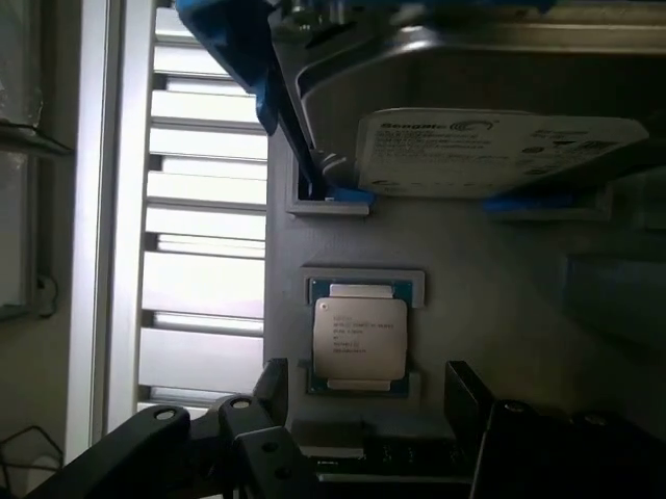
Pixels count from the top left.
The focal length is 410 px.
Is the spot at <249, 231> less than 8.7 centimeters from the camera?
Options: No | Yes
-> No
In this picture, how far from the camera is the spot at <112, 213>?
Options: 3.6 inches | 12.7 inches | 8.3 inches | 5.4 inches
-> 8.3 inches
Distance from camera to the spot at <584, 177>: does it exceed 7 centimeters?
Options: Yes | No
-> Yes
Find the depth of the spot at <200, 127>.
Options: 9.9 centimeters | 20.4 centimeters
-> 20.4 centimeters
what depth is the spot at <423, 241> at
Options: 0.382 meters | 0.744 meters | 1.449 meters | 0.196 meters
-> 0.196 meters
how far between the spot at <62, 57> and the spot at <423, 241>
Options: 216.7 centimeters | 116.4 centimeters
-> 116.4 centimeters
